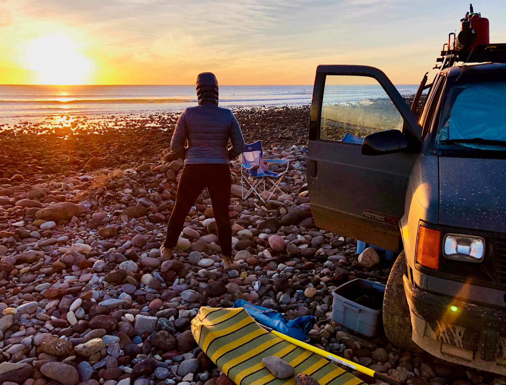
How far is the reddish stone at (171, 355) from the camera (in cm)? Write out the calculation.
Edges: (163, 358), (177, 350)
Actual span ≈ 13.2 cm
Span in pixels = √((177 − 163)² + (358 − 350)²) = 16 px
Focal length ≈ 400 px
Distance = focal length × actual span ÷ span in pixels = 400 × 13.2 ÷ 16 = 330.0 cm
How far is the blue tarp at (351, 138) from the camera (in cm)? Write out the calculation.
Edges: (343, 136), (362, 143)
Actual span ≈ 20.6 cm
Span in pixels = √((362 − 343)² + (143 − 136)²) = 20 px
Distance = focal length × actual span ÷ span in pixels = 400 × 20.6 ÷ 20 = 412.0 cm
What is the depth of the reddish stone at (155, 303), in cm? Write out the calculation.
Edges: (148, 304), (163, 304)
Actual span ≈ 14.7 cm
Span in pixels = 163 − 148 = 15 px
Distance = focal length × actual span ÷ span in pixels = 400 × 14.7 ÷ 15 = 392.0 cm
